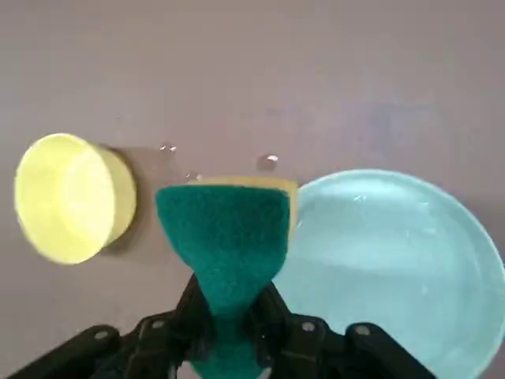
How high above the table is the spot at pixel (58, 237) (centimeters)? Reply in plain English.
Its height is 3.0 centimetres.
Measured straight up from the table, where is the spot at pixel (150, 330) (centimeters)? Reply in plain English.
Its height is 17.7 centimetres.
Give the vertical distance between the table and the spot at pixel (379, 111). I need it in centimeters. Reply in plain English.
Its height is 0.0 centimetres.
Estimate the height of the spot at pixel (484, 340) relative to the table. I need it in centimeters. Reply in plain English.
Its height is 1.8 centimetres.
